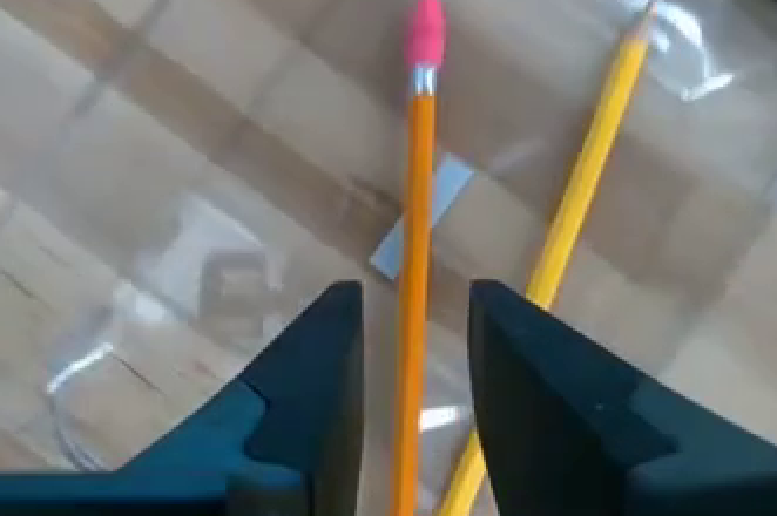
Were the orange pencil located at (428,31) and the yellow pencil located at (627,64) swapped, would the camera then see the yellow pencil located at (627,64) to the right or left of the orange pencil located at (428,31)?
Left.

Would a person facing the camera see the yellow pencil located at (627,64) to the left of the orange pencil located at (428,31)?
Yes.

